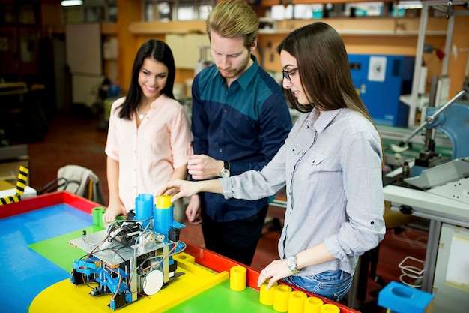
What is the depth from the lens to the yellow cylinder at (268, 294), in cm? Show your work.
Edge pixels: (269, 280), (262, 304)
True span across the view ≈ 7.1 cm
Span in the image = √((269 - 262)² + (304 - 280)²) = 25 px
Focal length ≈ 420 px
Depth = focal length × true span / span in the image = 420 × 7.1 / 25 = 119.3 cm
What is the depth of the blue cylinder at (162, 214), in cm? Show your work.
Edge pixels: (166, 195), (165, 238)
True span across the view ≈ 13.2 cm
Span in the image = √((166 - 165)² + (238 - 195)²) = 43 px
Depth = focal length × true span / span in the image = 420 × 13.2 / 43 = 128.9 cm
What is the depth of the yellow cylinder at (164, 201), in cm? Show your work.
Edge pixels: (155, 203), (172, 203)
True span across the view ≈ 5.0 cm
Span in the image = 172 - 155 = 17 px
Depth = focal length × true span / span in the image = 420 × 5.0 / 17 = 123.5 cm
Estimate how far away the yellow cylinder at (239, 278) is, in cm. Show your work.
Edge pixels: (238, 265), (238, 291)
True span across the view ≈ 8.0 cm
Span in the image = 291 - 265 = 26 px
Depth = focal length × true span / span in the image = 420 × 8.0 / 26 = 129.2 cm
